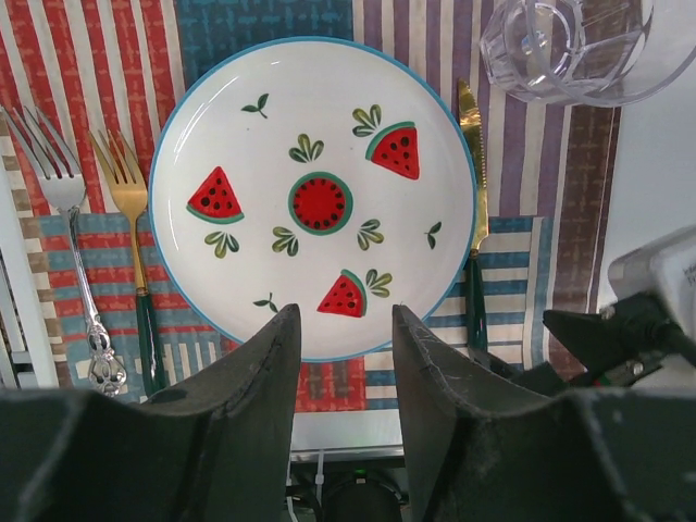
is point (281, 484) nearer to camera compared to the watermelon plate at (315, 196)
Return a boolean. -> true
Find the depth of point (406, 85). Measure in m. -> 0.251 metres
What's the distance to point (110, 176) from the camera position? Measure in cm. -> 27.1 centimetres
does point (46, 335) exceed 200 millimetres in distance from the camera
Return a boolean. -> true
